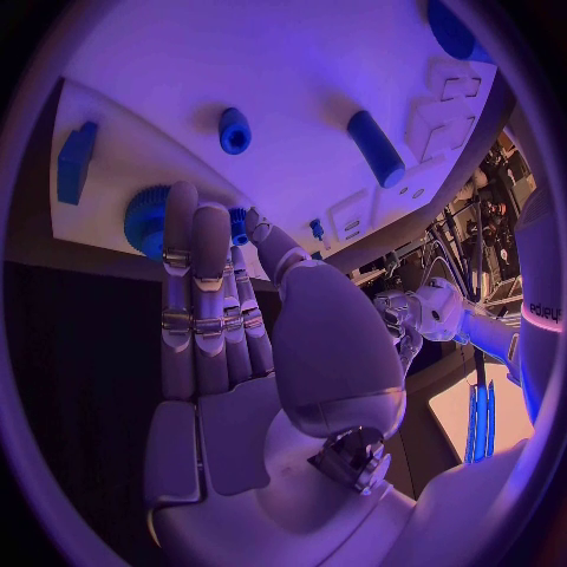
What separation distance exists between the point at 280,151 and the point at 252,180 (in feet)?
0.076

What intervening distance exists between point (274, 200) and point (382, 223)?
0.234 metres

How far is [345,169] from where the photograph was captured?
10.7 cm

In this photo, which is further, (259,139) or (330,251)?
(330,251)

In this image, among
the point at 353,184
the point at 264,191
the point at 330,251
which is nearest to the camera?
the point at 264,191

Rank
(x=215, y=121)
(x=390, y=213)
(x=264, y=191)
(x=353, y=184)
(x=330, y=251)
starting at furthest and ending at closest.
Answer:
(x=330, y=251) → (x=390, y=213) → (x=353, y=184) → (x=264, y=191) → (x=215, y=121)

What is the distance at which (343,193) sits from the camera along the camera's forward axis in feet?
0.490

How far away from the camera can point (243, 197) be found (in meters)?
0.116

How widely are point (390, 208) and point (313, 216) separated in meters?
0.138

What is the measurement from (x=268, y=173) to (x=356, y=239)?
9.47 inches

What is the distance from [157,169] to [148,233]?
34 mm

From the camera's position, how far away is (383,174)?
0.205 feet

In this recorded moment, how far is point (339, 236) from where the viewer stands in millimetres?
231

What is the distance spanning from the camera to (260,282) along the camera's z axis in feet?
1.129

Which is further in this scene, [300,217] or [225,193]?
[300,217]

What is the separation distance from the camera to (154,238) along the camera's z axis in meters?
0.084

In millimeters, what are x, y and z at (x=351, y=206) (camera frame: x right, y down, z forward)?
(82, -71, 162)

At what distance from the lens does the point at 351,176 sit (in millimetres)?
128

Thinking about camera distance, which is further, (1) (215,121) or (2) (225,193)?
(2) (225,193)

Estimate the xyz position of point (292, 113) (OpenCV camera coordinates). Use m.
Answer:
(0.007, -0.067, 0.061)

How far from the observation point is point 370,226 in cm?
24.1

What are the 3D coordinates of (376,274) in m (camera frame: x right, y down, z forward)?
(0.969, -0.074, 1.419)

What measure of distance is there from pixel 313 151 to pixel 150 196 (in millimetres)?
104
